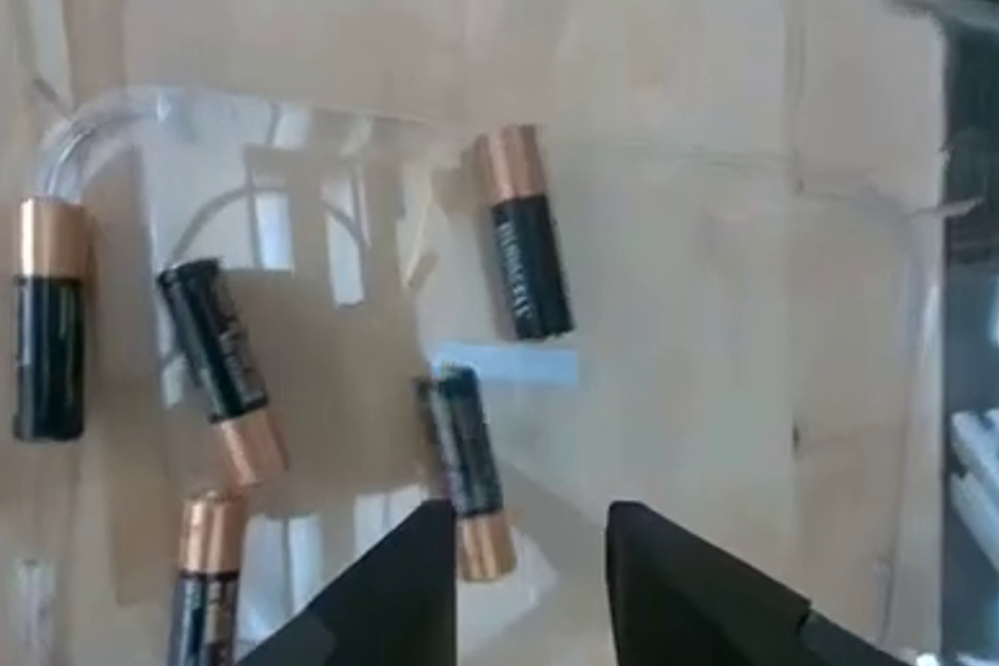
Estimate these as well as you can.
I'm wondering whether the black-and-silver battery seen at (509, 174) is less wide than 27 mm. yes
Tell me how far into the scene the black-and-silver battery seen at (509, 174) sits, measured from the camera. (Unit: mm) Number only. 207
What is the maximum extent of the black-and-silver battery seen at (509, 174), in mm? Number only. 52
